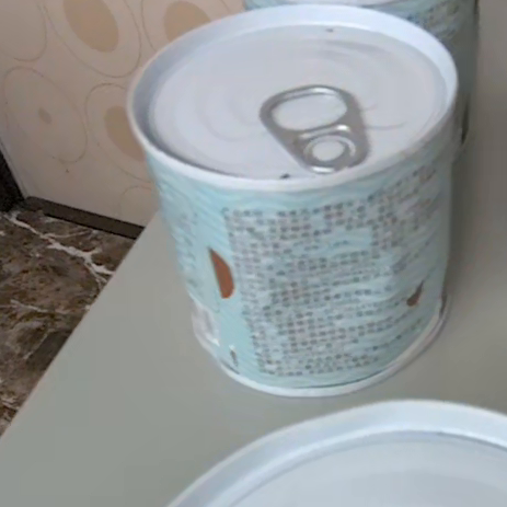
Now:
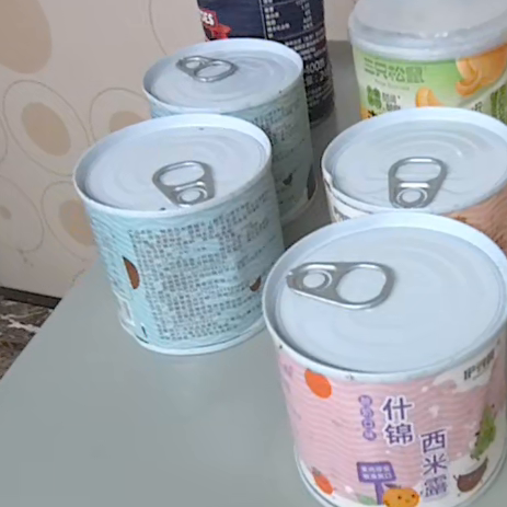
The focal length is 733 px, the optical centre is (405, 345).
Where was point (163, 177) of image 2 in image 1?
[278, 114]
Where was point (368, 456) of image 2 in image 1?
out of view
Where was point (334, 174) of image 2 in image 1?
out of view
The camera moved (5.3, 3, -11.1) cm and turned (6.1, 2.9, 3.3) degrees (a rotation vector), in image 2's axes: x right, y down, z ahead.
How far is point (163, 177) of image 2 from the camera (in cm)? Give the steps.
Match in image 1: (278, 114)
Lens distortion: small, but non-square pixels can throw off triangulation
Estimated depth ≈ 28.0 cm
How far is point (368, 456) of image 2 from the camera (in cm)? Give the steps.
Match in image 1: out of view, so can't triangulate
Estimated depth ≈ 21.2 cm
